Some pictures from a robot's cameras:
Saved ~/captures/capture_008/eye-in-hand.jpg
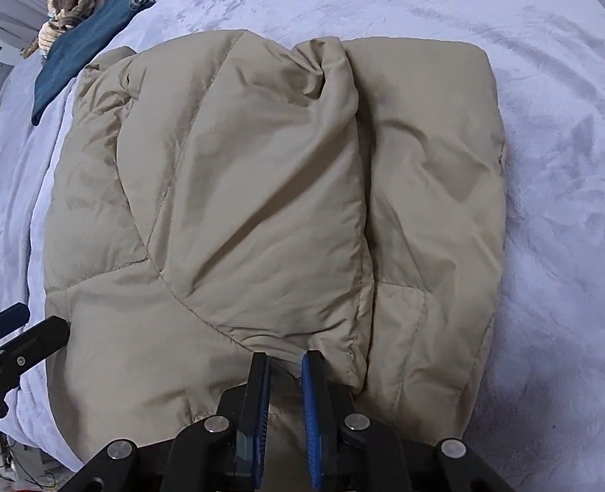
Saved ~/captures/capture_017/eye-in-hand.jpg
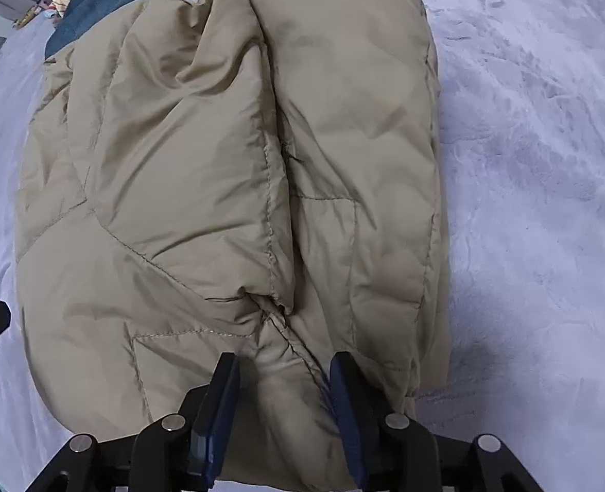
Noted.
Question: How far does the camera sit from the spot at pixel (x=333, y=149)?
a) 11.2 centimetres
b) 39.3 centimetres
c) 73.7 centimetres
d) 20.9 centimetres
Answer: a)

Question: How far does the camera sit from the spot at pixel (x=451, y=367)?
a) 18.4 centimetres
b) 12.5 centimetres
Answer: b)

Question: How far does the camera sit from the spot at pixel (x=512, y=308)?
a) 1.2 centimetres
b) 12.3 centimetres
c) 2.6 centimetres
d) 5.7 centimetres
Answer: b)

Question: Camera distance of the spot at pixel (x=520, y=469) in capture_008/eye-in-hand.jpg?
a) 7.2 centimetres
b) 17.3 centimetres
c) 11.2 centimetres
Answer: c)

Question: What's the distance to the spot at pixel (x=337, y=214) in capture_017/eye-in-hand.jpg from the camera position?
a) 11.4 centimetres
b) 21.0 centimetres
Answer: a)

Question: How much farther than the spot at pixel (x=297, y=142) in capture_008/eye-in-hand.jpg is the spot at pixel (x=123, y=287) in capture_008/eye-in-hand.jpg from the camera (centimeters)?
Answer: 2.2 centimetres

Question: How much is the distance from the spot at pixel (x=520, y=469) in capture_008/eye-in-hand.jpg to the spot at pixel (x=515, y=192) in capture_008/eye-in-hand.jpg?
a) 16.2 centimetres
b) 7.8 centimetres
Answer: a)

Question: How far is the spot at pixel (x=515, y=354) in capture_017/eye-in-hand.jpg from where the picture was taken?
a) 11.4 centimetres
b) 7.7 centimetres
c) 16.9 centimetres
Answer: a)

